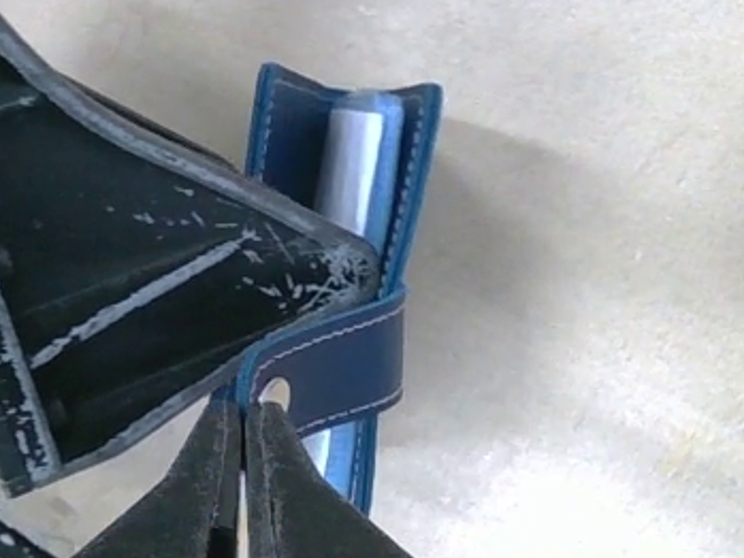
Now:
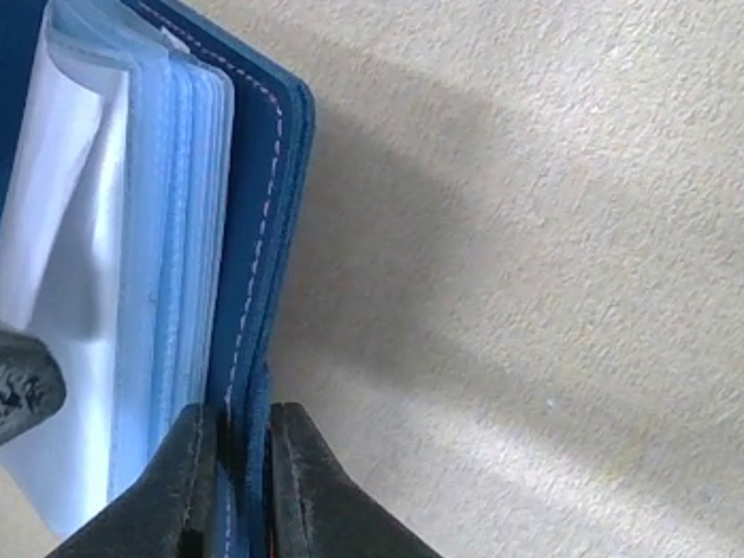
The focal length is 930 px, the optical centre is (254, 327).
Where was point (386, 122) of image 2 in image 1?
[527, 218]
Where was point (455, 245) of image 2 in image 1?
[568, 302]
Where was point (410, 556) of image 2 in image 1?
on the gripper
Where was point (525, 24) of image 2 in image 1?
[626, 162]
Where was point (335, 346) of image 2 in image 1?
[473, 371]
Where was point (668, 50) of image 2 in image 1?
[716, 183]
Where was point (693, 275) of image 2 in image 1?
[728, 327]
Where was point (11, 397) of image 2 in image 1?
moved
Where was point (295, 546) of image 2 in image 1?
on the gripper
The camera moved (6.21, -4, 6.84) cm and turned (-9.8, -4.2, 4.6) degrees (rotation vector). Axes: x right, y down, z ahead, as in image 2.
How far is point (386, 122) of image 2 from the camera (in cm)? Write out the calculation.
In image 1: (527, 218)
Lens distortion: small
Corrected for the turn = (527, 218) rotated by (9.8, 4.2, -4.6) degrees = (598, 21)
Parallax in x = 598 - 386 = 212 px
Pixels from centre = 598 - 254 = 344 px
Depth = (focal length × move right - pixels from centre × move ahead) / parallax = (930 × 6.21 - 344 × 6.84) / 212 = (5775.3 - 2352.96) / 212 = 3422.34 / 212 = 16.1 cm
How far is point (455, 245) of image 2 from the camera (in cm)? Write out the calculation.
In image 1: (568, 302)
Lens distortion: small
Corrected for the turn = (568, 302) rotated by (9.8, 4.2, -4.6) degrees = (644, 108)
Parallax in x = 644 - 455 = 189 px
Pixels from centre = 644 - 254 = 390 px
Depth = (focal length × move right - pixels from centre × move ahead) / parallax = (930 × 6.21 - 390 × 6.84) / 189 = (5775.3 - 2667.6) / 189 = 3107.7 / 189 = 16.4 cm
